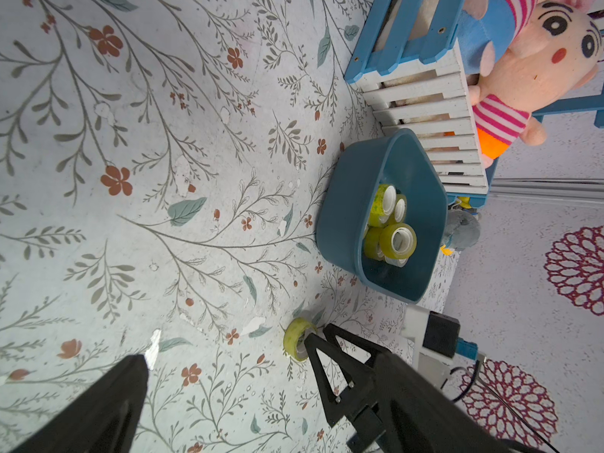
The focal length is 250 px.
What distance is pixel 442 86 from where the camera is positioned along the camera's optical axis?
292mm

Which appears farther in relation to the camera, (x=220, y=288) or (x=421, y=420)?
(x=220, y=288)

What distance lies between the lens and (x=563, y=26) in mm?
330

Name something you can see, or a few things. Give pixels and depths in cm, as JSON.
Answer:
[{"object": "dark teal box", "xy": [347, 204], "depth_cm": 27.7}, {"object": "roll", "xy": [296, 341], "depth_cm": 30.0}]

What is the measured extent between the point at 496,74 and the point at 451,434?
0.431 m

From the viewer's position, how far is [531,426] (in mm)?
704

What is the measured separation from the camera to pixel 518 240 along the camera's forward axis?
33.82 inches

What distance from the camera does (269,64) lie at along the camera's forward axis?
8.65 inches

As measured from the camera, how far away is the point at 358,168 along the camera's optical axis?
28.2 cm

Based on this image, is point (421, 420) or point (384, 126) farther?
point (384, 126)

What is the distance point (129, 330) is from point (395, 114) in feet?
1.219

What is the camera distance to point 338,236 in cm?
27.9

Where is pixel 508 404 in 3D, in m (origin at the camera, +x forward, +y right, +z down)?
(0.738, 0.524, 0.431)

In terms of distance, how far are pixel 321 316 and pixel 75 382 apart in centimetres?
26.8

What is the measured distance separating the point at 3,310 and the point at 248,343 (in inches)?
7.50

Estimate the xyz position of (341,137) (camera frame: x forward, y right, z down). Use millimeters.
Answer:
(320, 46, -103)

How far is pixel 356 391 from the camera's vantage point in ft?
0.884

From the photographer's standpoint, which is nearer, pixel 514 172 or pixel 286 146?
pixel 286 146
